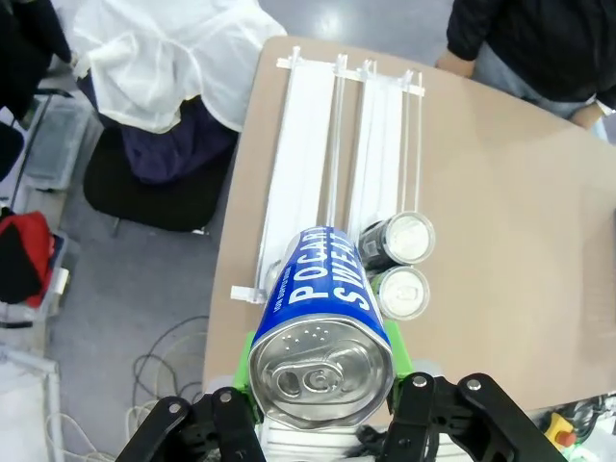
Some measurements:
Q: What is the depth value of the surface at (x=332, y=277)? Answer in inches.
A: 5.5 in.
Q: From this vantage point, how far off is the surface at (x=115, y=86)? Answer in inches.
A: 31.4 in.
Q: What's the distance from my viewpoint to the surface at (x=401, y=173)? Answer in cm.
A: 51.2 cm.
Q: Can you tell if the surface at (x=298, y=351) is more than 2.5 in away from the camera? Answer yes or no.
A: Yes.
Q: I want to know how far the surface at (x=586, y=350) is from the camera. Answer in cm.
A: 53.2 cm.
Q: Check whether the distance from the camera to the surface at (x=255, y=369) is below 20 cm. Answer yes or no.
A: Yes.
